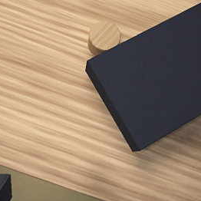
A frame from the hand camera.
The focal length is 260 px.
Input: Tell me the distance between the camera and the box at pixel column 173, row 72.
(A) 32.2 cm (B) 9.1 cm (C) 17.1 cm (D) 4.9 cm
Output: (A) 32.2 cm
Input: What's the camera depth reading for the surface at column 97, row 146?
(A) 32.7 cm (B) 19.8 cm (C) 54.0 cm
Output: (A) 32.7 cm
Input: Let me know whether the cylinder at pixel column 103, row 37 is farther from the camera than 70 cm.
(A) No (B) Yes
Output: (A) No
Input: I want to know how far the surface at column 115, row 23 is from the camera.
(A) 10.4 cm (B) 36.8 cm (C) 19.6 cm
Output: (B) 36.8 cm
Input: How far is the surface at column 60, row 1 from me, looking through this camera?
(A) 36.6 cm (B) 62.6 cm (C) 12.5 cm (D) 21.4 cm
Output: (A) 36.6 cm
